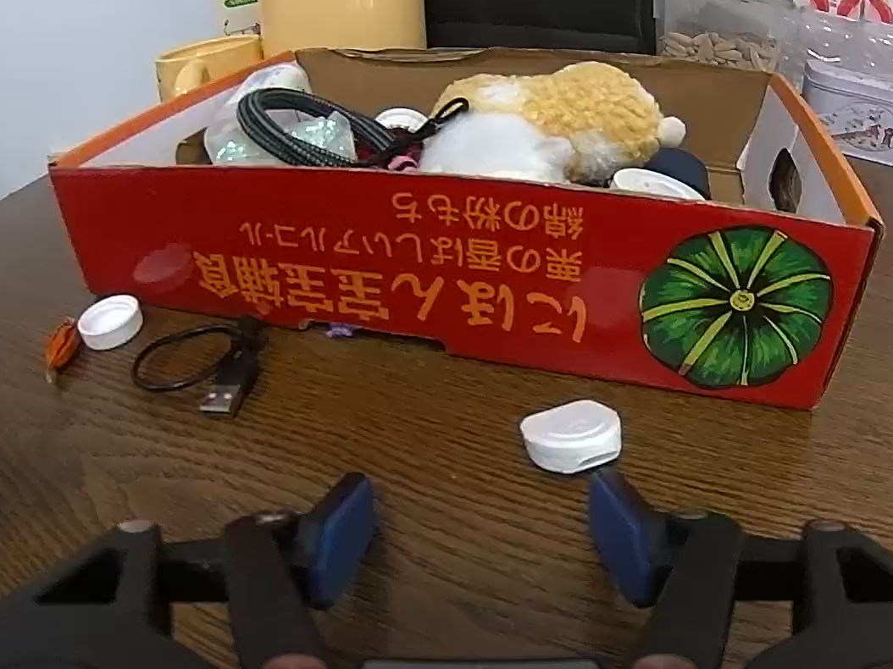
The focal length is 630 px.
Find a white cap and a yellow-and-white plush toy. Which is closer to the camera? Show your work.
White cap: at (568, 439), depth ≈ 17.2 cm
Yellow-and-white plush toy: at (582, 122), depth ≈ 24.5 cm
Depths: 17.2 < 24.5
Answer: white cap
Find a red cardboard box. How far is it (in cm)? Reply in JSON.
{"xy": [733, 297], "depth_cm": 17.7}
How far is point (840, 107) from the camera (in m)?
0.408
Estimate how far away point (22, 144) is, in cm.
113.8
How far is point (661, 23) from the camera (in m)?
0.446
